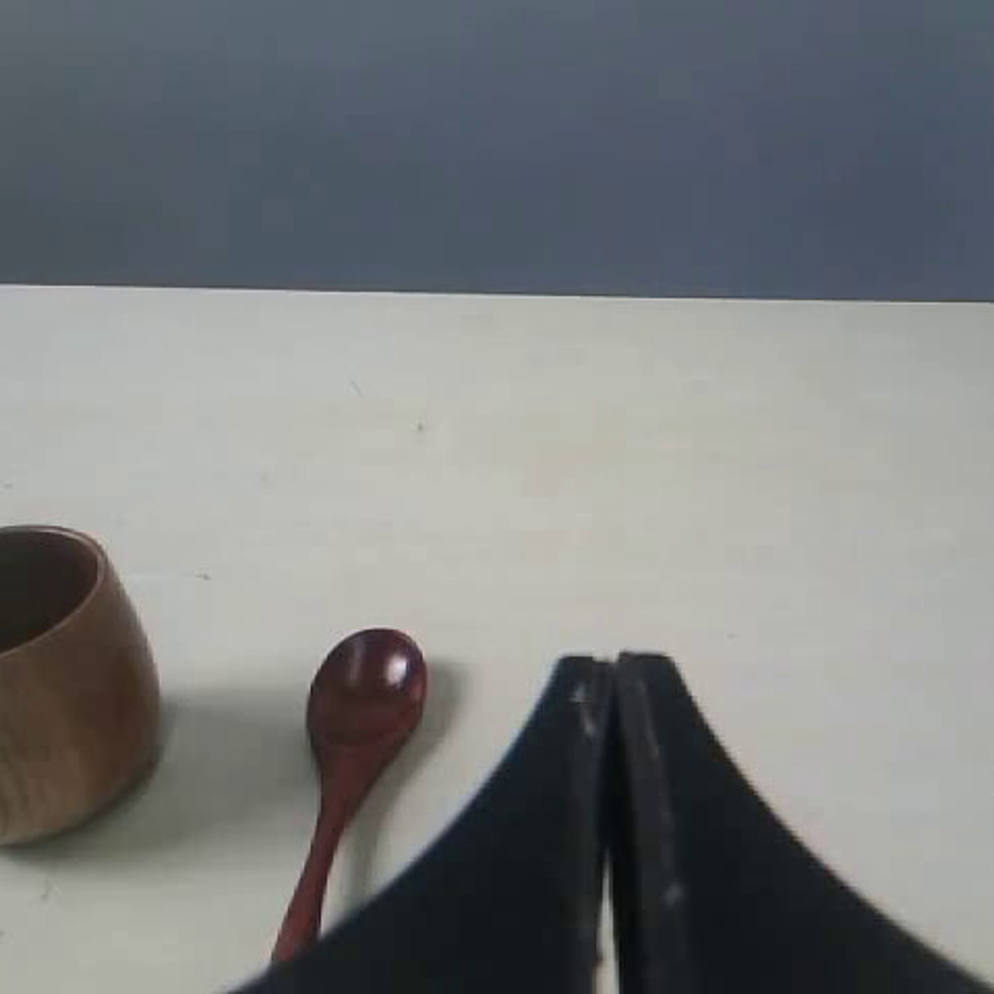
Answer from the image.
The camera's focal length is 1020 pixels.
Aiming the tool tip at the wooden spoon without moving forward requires 87 mm left and 137 mm down.
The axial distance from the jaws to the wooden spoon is 186 mm.
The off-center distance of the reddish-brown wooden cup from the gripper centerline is 157 mm left.
